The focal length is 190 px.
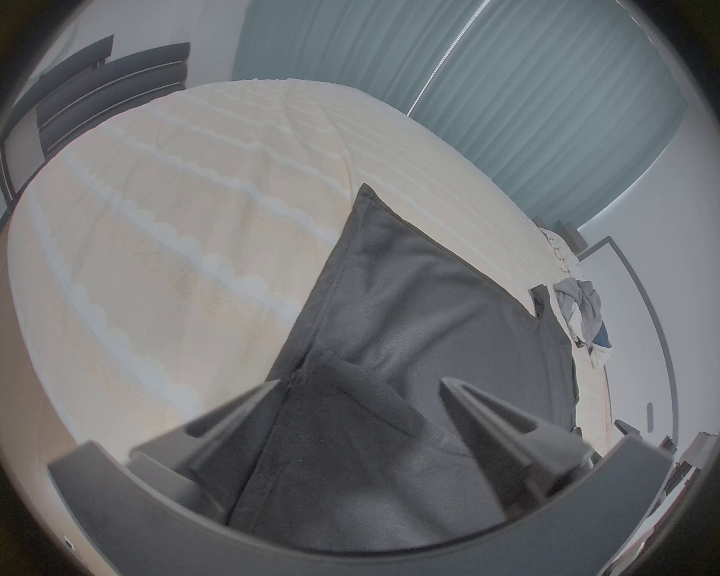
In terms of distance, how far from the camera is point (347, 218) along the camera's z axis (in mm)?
186

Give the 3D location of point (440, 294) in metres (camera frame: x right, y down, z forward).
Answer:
(0.079, 0.006, 0.181)

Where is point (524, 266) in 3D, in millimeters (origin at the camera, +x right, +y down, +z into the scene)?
(412, -56, 393)

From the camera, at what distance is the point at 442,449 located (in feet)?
0.338

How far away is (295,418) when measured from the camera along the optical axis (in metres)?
0.084

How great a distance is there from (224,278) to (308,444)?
10.9 cm

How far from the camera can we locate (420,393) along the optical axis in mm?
120

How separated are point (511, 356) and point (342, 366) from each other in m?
0.209

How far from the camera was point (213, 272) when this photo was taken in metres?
0.108

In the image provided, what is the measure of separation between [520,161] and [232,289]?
1.860m

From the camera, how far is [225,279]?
11.0 centimetres

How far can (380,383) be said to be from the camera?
11.1 cm

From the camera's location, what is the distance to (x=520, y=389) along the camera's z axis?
0.169 m

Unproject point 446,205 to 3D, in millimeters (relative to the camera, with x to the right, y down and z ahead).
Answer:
(158, -151, 319)

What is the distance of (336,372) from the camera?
105 millimetres

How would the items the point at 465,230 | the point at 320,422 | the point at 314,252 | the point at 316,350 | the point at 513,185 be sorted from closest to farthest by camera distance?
the point at 320,422, the point at 316,350, the point at 314,252, the point at 465,230, the point at 513,185

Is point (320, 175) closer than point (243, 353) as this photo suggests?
No

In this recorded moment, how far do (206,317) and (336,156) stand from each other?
0.830 ft

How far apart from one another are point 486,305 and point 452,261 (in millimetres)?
69

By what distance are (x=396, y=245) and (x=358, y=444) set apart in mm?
168

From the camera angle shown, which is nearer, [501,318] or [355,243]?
[355,243]

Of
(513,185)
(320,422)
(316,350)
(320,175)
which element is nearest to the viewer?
(320,422)

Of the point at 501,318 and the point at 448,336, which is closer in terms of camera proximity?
the point at 448,336
